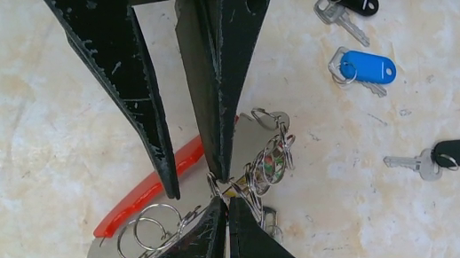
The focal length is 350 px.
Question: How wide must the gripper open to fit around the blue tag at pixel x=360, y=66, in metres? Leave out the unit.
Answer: 0.02

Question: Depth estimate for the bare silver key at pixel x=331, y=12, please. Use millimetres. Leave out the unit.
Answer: 266

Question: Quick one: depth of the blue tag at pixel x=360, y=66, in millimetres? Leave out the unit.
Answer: 266

